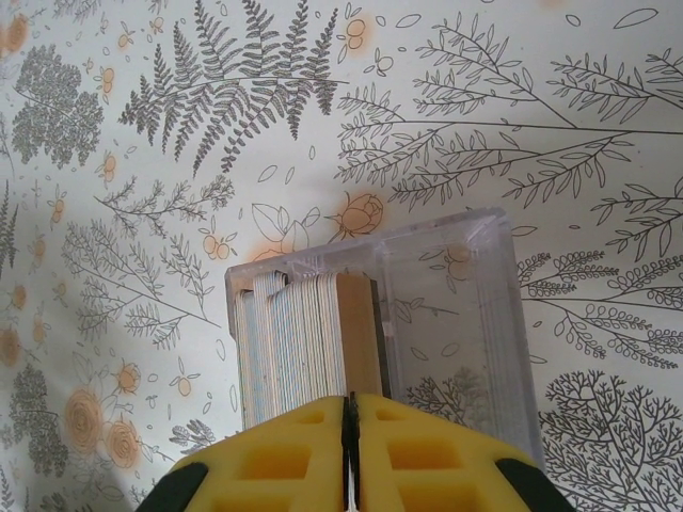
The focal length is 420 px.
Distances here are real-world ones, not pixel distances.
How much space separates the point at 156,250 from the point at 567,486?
222mm

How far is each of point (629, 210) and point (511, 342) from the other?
2.25 inches

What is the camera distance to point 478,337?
0.151m

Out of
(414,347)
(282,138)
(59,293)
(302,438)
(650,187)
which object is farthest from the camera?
(59,293)

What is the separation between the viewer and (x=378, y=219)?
0.173 meters

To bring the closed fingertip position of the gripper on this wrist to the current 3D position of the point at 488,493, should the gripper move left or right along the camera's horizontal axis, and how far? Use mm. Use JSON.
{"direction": "right", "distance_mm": 18}

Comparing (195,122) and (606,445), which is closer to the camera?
(606,445)

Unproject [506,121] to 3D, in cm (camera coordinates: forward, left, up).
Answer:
(15.1, -5.9, 4.9)

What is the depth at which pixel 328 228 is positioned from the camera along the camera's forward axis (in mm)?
184

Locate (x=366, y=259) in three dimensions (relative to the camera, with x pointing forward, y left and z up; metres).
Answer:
(0.174, -0.009, -0.002)

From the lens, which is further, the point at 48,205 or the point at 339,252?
the point at 48,205

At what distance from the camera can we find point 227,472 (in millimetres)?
61

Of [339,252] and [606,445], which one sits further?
[339,252]

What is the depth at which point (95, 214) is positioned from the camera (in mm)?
268

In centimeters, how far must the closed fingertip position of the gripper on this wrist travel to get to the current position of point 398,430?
2.3

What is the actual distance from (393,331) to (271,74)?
13.7 centimetres

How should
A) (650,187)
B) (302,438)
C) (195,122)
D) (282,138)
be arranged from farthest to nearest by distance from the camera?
1. (195,122)
2. (282,138)
3. (650,187)
4. (302,438)

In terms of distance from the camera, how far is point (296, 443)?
2.74 inches

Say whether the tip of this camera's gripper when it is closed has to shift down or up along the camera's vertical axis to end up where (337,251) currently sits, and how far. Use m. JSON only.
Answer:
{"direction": "up", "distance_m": 0.037}

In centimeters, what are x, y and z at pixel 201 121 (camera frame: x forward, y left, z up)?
(22.6, 7.8, 7.3)

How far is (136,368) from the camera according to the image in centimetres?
24.1

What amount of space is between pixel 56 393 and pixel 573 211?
0.325 m

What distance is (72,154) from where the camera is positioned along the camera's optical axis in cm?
28.6

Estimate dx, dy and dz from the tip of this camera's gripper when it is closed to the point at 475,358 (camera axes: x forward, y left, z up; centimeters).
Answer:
(5.8, -4.6, -0.2)

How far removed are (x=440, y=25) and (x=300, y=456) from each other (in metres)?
0.164

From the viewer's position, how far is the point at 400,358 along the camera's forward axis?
0.539ft

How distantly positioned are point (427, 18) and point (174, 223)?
0.537 ft
